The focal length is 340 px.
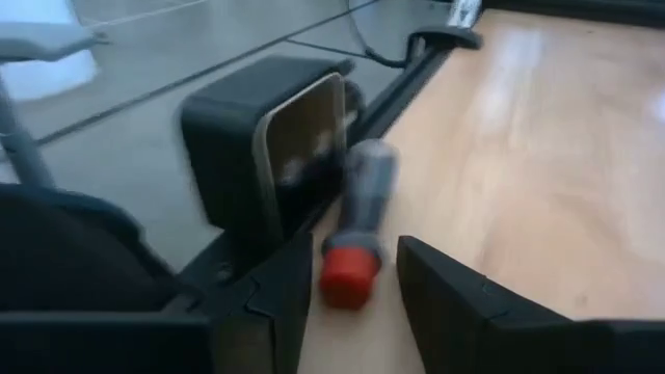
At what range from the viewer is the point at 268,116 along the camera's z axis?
8.0cm

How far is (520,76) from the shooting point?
242 millimetres

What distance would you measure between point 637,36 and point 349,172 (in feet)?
1.27

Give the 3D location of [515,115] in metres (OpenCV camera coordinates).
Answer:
(0.108, -0.043, 0.195)

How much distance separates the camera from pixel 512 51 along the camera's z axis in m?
0.29

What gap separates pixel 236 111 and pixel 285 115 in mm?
12

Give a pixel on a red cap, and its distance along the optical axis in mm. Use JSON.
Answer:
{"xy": [346, 275], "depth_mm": 91}

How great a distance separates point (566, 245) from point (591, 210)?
0.03 meters

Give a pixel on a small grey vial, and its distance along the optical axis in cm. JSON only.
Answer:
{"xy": [357, 208], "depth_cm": 10.9}

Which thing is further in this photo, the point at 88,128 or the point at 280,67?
the point at 88,128

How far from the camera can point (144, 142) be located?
151.4 cm

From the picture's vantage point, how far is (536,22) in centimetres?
36.8

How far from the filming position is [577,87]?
0.23 m

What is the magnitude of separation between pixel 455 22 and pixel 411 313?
1.122ft

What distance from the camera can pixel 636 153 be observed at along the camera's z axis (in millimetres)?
166

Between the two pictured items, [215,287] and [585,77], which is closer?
[215,287]

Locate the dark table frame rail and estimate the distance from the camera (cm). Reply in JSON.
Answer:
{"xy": [417, 62], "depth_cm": 26.0}

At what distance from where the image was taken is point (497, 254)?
11.5 centimetres

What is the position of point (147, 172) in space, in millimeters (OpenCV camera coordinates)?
(-735, -65, 1348)

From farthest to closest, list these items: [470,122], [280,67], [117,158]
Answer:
[117,158] → [470,122] → [280,67]
